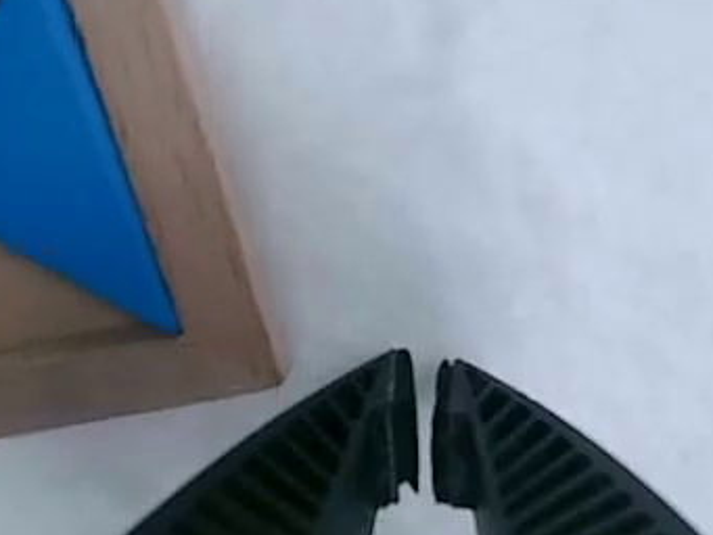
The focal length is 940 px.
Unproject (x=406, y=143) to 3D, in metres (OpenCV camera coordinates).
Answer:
(0.006, -0.015, 0.117)

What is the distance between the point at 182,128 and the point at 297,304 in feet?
0.09

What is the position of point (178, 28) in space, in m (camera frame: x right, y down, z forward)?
(-0.020, -0.027, 0.111)

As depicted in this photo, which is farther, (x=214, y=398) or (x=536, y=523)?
(x=214, y=398)

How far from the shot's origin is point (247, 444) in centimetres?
10.9

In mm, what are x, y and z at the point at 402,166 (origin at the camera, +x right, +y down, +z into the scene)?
(6, -13, 118)

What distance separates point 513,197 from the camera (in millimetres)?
118

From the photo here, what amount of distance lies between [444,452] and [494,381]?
1.2 centimetres

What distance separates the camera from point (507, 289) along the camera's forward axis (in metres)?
0.12

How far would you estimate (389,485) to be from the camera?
0.390ft

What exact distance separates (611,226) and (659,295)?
1.2cm

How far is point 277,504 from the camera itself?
0.335 ft

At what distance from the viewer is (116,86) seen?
11.0 cm

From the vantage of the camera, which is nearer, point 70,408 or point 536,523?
point 536,523

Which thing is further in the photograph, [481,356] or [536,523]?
[481,356]

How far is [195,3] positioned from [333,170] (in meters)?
0.03

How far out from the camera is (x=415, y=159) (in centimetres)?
11.7

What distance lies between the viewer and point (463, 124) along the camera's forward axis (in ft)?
0.38

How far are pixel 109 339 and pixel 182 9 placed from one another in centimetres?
4.3

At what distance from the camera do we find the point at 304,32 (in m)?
0.11
